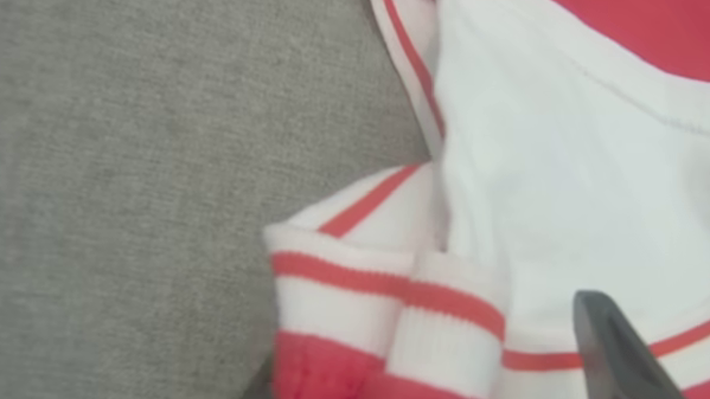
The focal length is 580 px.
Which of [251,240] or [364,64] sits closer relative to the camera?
[251,240]

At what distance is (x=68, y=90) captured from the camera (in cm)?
14.5

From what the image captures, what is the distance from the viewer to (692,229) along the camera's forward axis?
142mm

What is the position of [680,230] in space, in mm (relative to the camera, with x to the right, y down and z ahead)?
(87, 8, 142)

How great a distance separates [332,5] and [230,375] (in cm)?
10.7

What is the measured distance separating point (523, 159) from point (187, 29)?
0.090 meters

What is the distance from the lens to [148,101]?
146 mm

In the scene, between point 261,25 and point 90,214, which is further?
point 261,25

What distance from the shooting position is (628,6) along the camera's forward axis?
19.4cm

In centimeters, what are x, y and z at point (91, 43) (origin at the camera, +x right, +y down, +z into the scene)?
(-6.0, -3.6, 15.3)

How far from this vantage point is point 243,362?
116mm

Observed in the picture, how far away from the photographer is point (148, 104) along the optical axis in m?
0.145

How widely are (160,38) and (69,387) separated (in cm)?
8.6

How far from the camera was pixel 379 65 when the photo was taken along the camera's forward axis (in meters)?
0.162

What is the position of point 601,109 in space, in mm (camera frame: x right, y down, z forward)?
(71, -27, 160)

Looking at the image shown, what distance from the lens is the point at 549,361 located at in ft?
0.383

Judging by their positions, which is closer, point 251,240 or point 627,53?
point 251,240

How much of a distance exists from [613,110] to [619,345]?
0.102 metres

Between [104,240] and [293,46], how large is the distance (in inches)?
2.70

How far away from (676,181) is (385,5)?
0.316ft

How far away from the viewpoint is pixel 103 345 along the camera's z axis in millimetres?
116
